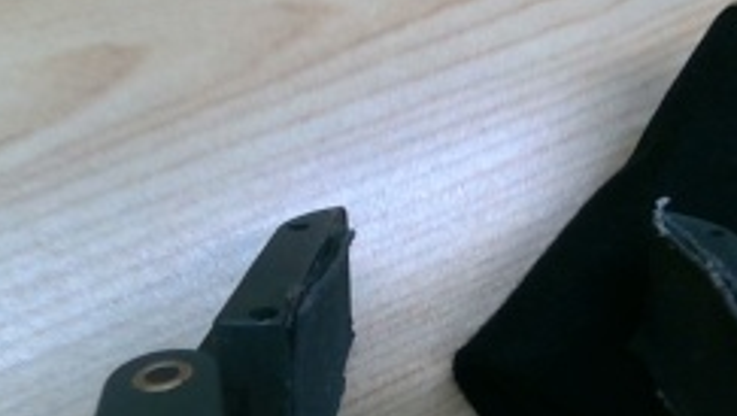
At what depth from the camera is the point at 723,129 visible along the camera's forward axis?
112 mm

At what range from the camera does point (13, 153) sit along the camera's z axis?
0.375 feet

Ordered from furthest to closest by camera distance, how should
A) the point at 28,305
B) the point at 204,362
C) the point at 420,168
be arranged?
1. the point at 420,168
2. the point at 28,305
3. the point at 204,362

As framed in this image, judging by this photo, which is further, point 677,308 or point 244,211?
point 244,211

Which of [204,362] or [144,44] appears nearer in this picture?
[204,362]

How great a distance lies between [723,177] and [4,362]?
12.0 cm

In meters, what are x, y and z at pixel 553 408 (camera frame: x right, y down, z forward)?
(0.027, 0.029, 0.091)

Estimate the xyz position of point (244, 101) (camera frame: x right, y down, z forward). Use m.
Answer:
(-0.023, -0.020, 0.126)

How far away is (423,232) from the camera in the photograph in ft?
0.393

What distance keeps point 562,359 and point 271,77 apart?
7.5 cm

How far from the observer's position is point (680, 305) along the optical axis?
0.083 metres

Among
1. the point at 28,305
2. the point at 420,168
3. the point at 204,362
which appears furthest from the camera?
the point at 420,168

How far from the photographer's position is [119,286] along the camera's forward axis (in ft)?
0.352

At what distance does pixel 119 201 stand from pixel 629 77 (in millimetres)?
109

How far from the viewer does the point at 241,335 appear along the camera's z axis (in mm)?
70

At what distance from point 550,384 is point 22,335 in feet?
0.256

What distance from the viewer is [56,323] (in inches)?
4.07

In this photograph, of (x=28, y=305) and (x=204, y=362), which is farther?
(x=28, y=305)

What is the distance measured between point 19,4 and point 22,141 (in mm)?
29

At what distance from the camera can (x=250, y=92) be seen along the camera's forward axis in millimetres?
127

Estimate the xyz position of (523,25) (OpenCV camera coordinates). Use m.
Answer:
(0.035, -0.041, 0.146)

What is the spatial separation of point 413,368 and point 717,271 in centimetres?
5.1

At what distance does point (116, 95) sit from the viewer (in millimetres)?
122
